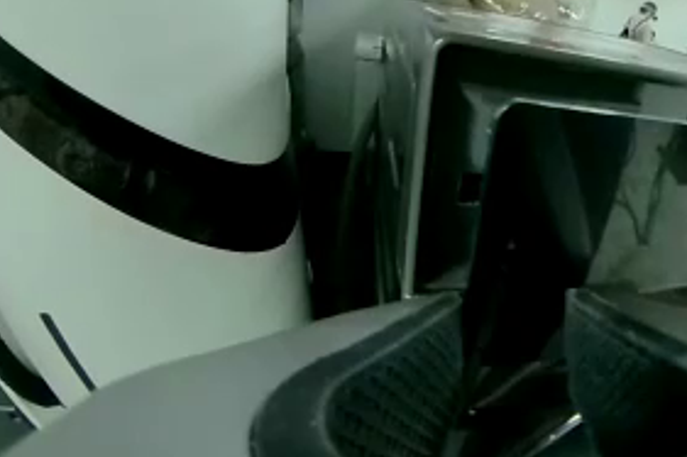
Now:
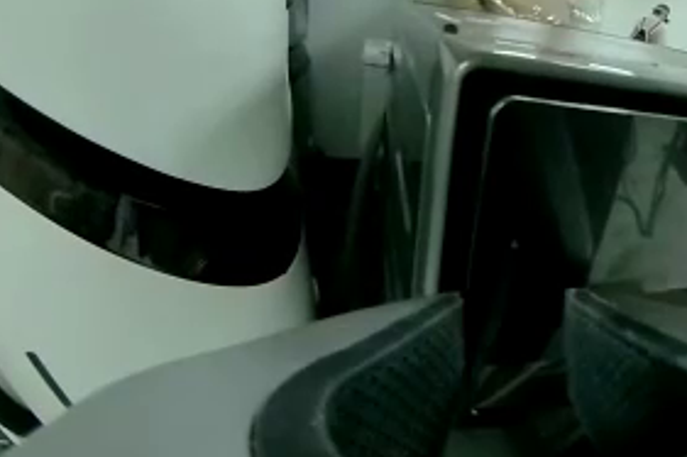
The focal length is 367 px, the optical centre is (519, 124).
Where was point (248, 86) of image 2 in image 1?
[252, 72]
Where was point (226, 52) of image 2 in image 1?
[237, 39]
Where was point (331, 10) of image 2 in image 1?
[325, 4]
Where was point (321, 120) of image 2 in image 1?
[314, 112]
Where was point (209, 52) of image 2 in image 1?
[222, 38]
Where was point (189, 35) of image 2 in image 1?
[206, 23]
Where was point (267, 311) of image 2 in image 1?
[266, 278]
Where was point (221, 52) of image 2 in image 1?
[233, 39]
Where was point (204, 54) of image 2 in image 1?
[218, 40]
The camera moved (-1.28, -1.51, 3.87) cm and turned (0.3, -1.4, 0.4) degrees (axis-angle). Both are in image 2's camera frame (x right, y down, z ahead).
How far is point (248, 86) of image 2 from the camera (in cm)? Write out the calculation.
Same point in image 1: (252, 72)
Lens distortion: too large to triangulate
Estimated depth ≈ 26.6 cm
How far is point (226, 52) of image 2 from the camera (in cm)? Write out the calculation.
Same point in image 1: (237, 39)
Lens distortion: too large to triangulate
Estimated depth ≈ 23.6 cm
